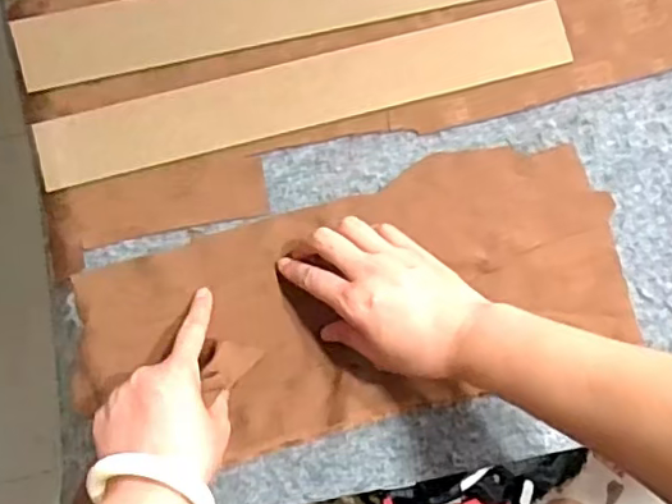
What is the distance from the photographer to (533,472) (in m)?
0.945

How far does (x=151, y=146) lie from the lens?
1.832ft

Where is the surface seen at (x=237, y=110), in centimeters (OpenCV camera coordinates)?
(-7.5, -10.8, 55.4)

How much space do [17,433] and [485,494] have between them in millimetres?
891

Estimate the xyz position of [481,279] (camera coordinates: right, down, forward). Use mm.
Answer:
(111, 21, 547)

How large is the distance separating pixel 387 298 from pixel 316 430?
0.128 metres

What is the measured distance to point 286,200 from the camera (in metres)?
0.557

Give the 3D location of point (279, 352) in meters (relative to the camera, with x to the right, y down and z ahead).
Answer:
(-0.042, 0.075, 0.534)

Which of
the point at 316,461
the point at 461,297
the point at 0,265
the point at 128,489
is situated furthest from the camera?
the point at 0,265

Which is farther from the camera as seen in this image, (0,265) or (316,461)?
(0,265)

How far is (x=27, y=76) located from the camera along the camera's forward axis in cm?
55.6

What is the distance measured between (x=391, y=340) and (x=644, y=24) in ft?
1.108

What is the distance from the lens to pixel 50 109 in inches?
22.10

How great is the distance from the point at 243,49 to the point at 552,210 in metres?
0.271

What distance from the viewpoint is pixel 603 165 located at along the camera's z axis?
0.563 metres

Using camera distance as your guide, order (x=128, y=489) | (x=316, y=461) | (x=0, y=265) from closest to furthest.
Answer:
(x=128, y=489) → (x=316, y=461) → (x=0, y=265)

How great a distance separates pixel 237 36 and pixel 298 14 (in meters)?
0.051

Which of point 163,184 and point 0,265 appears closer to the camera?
point 163,184

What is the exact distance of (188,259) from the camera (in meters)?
0.545

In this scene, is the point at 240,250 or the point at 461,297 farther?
the point at 240,250

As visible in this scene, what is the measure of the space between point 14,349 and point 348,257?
3.602ft

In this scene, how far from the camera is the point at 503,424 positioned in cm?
53.6

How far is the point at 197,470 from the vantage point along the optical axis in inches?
17.55
